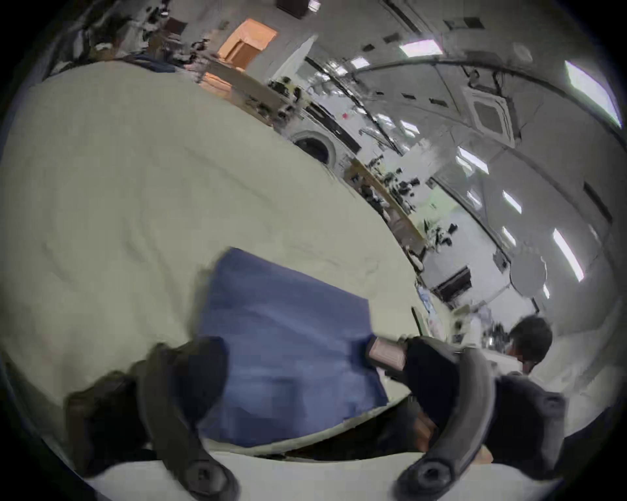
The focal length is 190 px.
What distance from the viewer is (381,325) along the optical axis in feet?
1.133

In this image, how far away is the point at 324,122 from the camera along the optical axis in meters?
1.165

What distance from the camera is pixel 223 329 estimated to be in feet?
0.440

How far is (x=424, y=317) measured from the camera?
631mm

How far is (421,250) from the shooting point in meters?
4.151

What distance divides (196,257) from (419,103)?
10.338m

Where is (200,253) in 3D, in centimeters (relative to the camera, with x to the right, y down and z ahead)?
(-11.6, 0.3, 16.8)

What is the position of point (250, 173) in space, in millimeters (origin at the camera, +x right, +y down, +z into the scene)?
(-127, -156, 340)

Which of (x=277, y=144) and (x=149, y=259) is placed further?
(x=277, y=144)

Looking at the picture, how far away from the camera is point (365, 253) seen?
52.9 centimetres

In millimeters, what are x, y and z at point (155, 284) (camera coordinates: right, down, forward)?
(-133, 28, 117)

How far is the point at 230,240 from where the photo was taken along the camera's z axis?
0.207 metres

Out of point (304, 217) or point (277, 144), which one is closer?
point (304, 217)

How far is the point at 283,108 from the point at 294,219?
134.6cm

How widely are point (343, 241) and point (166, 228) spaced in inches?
15.13

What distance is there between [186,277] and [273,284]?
93mm

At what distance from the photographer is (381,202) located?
14.327 ft

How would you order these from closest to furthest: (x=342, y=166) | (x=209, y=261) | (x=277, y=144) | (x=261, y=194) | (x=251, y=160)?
(x=209, y=261)
(x=261, y=194)
(x=251, y=160)
(x=277, y=144)
(x=342, y=166)

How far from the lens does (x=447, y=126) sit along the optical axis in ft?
15.230

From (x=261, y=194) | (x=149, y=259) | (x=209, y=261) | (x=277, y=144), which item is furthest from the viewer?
(x=277, y=144)

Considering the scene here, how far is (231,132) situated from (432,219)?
5.323m

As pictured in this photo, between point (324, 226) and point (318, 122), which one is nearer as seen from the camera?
point (324, 226)

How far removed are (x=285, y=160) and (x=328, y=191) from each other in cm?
19.7
